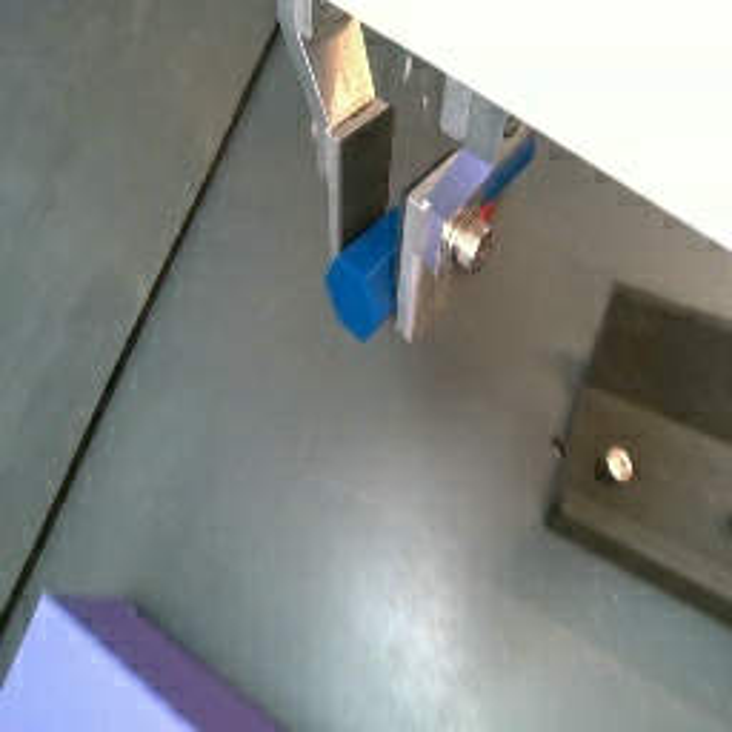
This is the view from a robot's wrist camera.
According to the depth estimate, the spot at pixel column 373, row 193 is 15 centimetres from the camera.
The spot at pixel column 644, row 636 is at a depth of 20 centimetres.
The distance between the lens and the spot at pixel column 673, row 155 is 6 centimetres.
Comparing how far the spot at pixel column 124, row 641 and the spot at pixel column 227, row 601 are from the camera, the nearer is the spot at pixel column 124, row 641.
